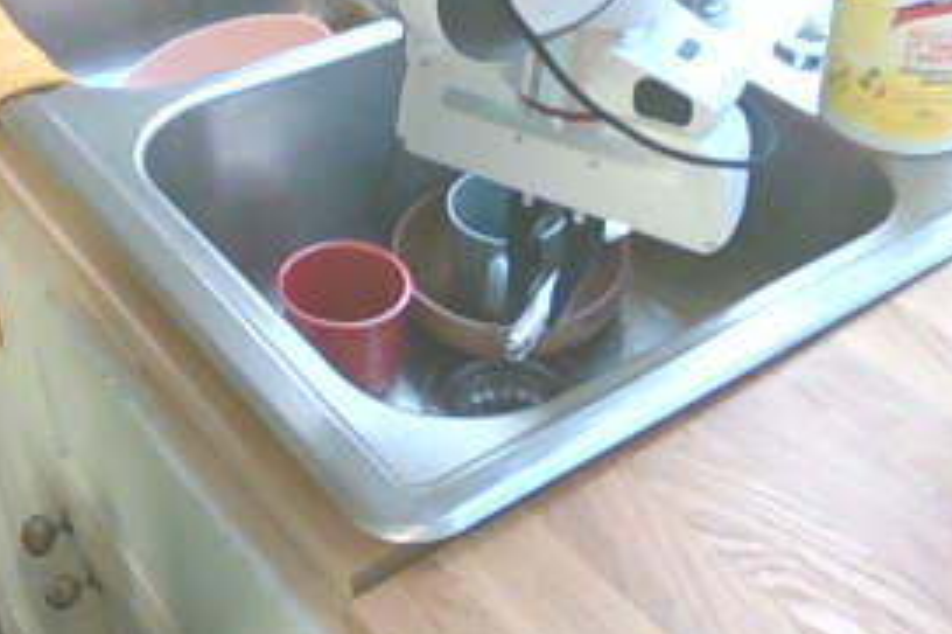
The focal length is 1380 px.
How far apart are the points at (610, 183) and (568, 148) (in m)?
0.029
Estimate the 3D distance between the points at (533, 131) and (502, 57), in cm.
14.2
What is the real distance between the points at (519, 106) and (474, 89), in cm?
2.8
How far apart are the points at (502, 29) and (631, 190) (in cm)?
17.3
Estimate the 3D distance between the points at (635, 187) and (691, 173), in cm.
3.5
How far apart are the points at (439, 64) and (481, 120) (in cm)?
3.8
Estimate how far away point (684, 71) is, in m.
0.683
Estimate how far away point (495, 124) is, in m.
0.753
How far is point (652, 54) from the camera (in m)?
0.684
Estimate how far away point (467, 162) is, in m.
0.777
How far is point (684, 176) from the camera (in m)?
0.712
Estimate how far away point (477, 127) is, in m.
0.760
